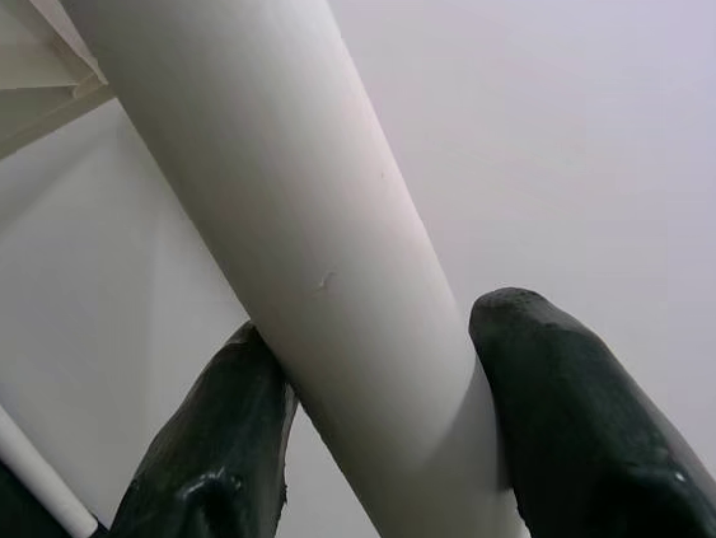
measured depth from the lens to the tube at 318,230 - 2.6 in
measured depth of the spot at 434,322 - 2.9 in
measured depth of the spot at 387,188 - 2.8 in
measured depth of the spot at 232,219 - 2.6 in
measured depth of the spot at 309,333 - 2.8 in
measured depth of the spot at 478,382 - 3.0 in
